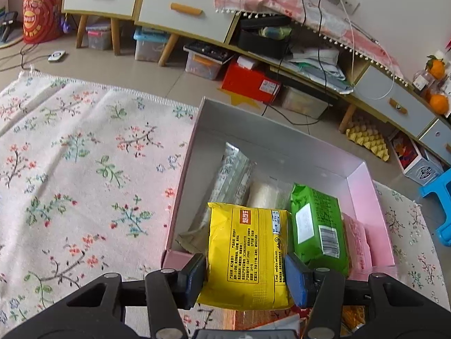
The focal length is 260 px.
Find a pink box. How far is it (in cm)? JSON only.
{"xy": [285, 153], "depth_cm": 34.1}
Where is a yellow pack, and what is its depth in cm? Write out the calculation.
Pixel: (247, 244)
Endpoints: (244, 309), (255, 208)
Apparent size = √((255 − 244)² + (309 − 208)²) = 102 px
Physical size ≈ 6.1 cm
Depth = focal length × physical size ÷ apparent size = 260 × 6.1 ÷ 102 = 15.5 cm
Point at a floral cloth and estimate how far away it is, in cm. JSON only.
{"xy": [76, 166], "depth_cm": 21.7}
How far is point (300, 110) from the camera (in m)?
1.05
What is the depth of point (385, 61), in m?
0.81
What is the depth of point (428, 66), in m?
0.86
